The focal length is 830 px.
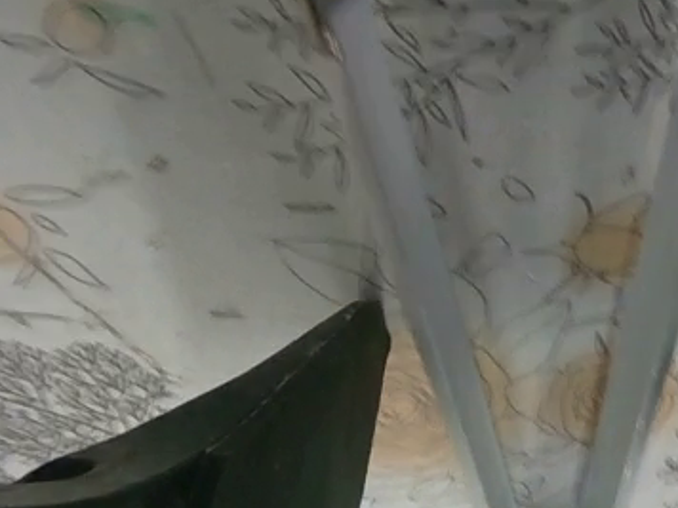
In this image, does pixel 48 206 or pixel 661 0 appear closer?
pixel 661 0

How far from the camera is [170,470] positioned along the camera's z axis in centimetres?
7.9

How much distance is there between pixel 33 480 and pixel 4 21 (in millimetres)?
73

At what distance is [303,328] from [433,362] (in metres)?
0.03

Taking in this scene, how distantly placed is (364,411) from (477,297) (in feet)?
0.10

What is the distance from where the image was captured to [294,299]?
15.3 centimetres

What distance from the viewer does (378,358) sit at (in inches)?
5.77

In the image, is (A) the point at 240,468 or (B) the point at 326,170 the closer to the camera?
(A) the point at 240,468

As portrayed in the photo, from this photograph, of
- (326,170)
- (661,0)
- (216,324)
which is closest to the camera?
(661,0)

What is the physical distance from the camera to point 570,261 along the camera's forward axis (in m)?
0.14

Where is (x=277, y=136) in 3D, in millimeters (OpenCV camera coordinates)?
(-9, -19, 134)

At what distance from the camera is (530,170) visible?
0.431ft

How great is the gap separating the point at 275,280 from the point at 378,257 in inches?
0.74

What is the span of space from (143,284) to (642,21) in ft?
0.31

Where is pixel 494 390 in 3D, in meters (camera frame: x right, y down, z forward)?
(0.031, 0.027, 0.162)

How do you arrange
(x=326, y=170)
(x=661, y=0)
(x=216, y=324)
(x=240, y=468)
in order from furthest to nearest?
1. (x=216, y=324)
2. (x=326, y=170)
3. (x=661, y=0)
4. (x=240, y=468)

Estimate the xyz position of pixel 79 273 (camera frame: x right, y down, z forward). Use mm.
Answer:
(-43, 3, 155)

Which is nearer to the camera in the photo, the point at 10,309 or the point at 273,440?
the point at 273,440

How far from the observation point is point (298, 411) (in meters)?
0.10

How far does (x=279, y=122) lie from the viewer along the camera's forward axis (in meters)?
0.13

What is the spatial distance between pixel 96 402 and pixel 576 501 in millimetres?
101

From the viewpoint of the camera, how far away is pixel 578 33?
11.7cm

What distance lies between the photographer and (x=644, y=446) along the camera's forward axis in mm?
167
